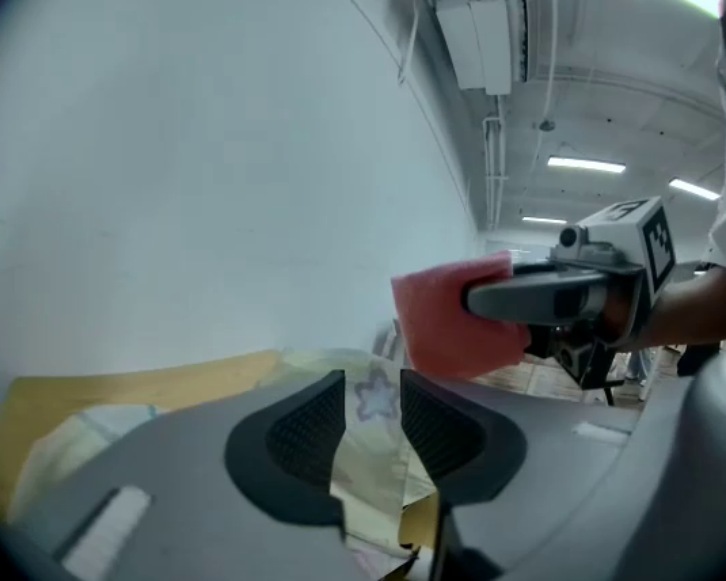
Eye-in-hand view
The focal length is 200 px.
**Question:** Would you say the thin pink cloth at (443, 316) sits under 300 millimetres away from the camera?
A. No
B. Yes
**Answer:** B. Yes

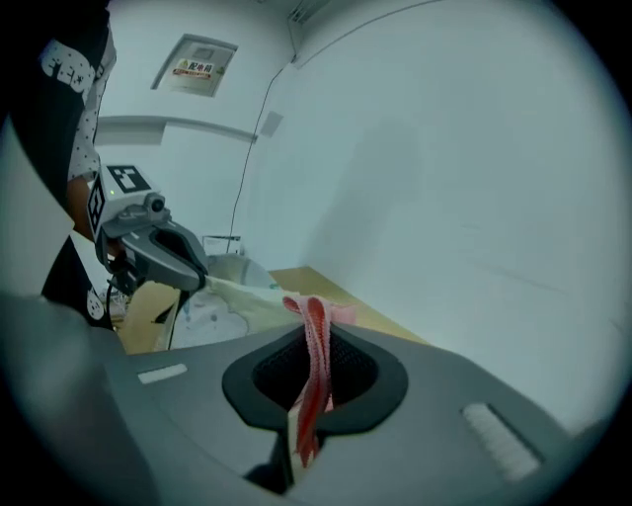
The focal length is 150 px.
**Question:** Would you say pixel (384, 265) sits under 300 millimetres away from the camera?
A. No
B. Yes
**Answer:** A. No

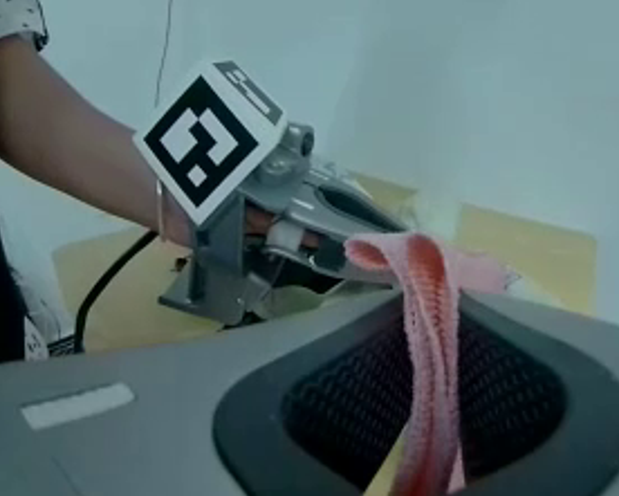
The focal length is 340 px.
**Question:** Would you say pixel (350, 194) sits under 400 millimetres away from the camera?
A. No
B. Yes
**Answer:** B. Yes

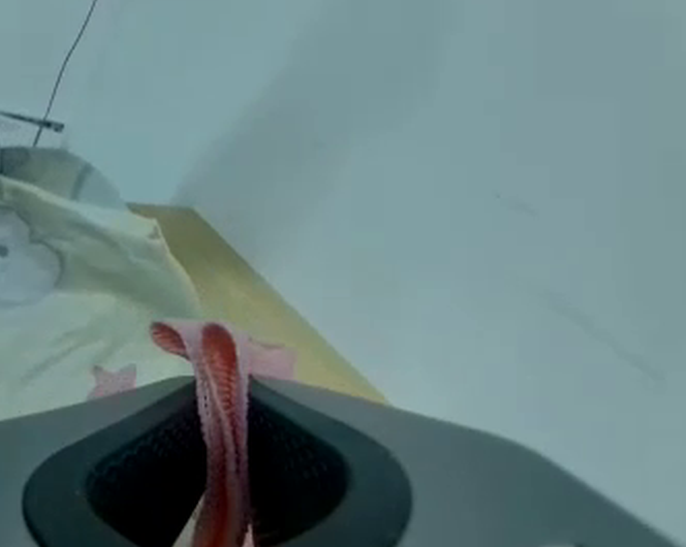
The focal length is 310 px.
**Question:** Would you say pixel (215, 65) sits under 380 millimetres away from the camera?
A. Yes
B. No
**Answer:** B. No

